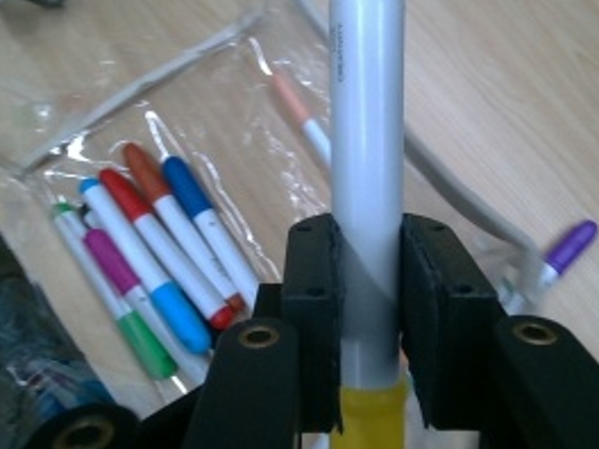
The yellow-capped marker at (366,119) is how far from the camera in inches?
4.2
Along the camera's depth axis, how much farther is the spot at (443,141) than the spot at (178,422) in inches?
11.2
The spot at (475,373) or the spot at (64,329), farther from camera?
spot at (64,329)
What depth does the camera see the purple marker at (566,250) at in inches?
12.8
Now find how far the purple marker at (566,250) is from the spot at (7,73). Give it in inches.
16.3
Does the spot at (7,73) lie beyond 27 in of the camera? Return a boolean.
false
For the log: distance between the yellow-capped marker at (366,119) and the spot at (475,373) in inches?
2.2
